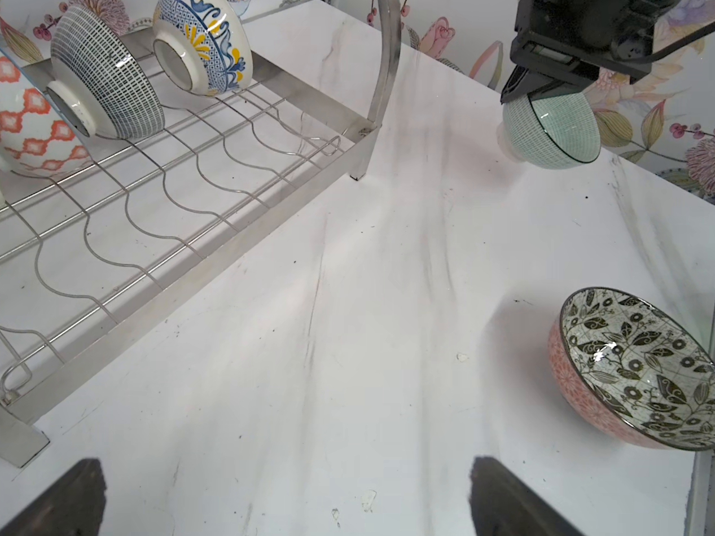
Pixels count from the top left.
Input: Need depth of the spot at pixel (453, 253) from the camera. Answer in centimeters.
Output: 41.8 cm
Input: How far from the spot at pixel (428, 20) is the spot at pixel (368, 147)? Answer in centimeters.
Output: 45.1 cm
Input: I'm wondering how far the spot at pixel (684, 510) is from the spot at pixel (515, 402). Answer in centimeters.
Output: 12.5 cm
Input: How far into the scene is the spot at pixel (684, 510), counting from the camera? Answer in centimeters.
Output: 32.7 cm
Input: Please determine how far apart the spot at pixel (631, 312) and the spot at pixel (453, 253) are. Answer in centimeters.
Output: 14.7 cm
